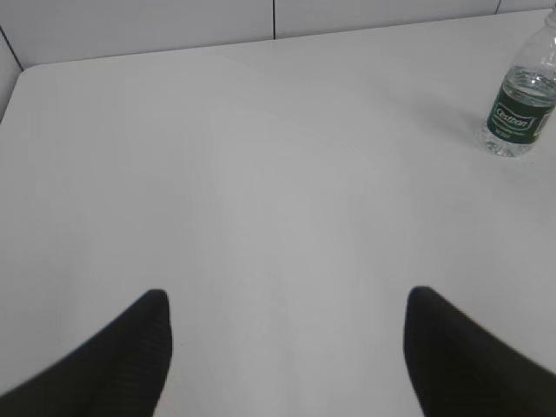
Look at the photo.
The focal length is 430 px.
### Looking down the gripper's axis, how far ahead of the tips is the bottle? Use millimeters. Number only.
344

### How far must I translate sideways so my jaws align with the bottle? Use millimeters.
246 to the right

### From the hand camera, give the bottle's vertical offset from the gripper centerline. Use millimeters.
8 up

